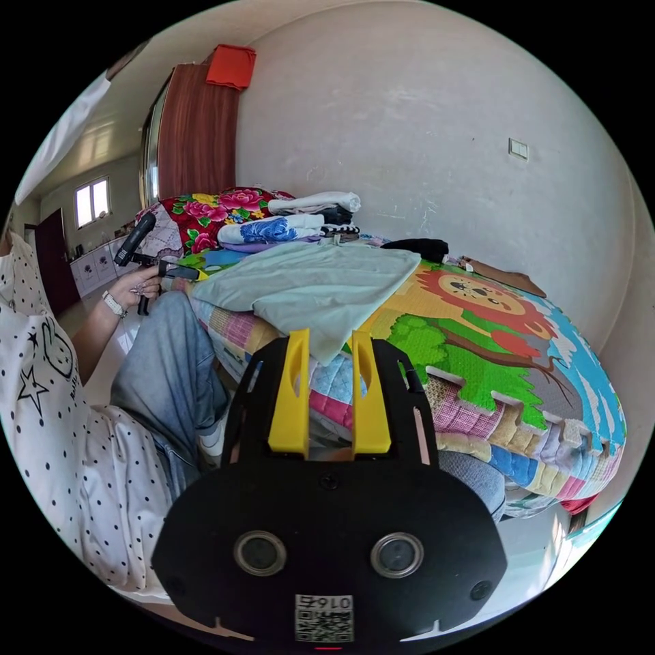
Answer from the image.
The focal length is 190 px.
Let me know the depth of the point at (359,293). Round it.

Maybe 0.41 metres.

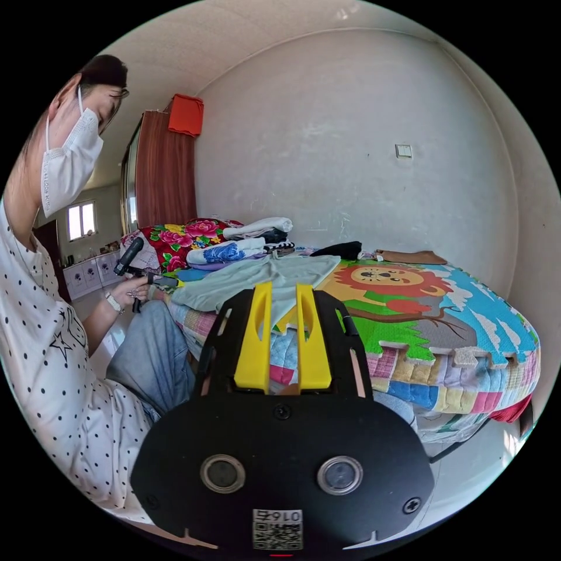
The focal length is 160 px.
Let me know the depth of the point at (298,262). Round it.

Maybe 0.96 metres.

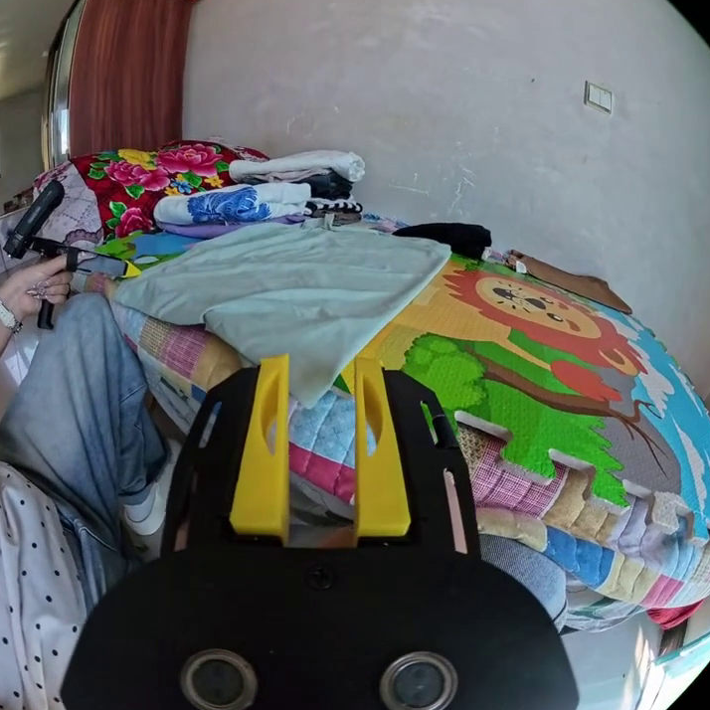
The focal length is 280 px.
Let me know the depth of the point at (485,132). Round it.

Maybe 0.95 metres.

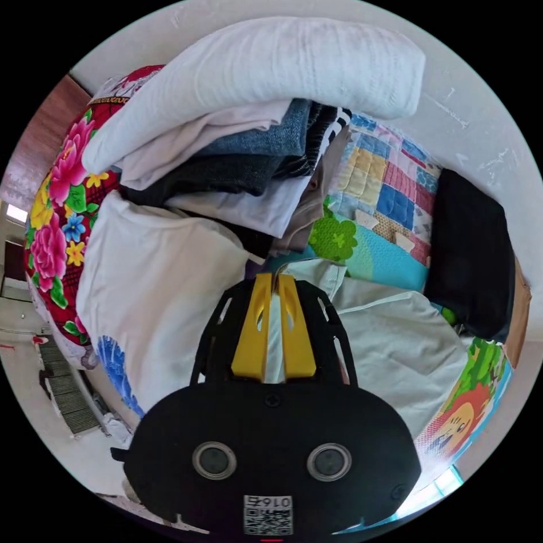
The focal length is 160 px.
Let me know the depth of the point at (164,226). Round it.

Maybe 0.18 metres.

